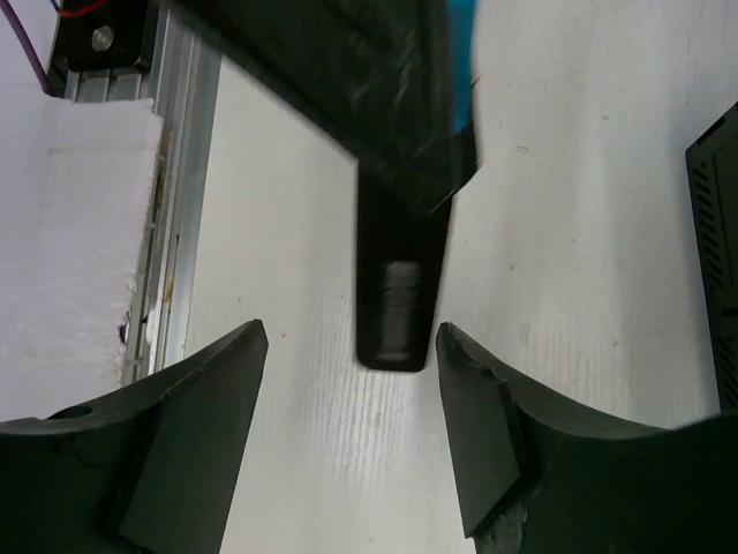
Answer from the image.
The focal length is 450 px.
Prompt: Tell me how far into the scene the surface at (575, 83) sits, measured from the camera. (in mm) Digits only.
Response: 247

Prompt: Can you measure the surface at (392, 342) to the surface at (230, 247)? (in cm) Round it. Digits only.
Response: 19

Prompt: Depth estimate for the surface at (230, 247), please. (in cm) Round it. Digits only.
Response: 29

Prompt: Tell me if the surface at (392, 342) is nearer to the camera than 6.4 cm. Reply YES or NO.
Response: NO.

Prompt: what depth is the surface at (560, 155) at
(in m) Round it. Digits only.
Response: 0.24

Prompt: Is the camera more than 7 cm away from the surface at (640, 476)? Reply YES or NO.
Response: NO.

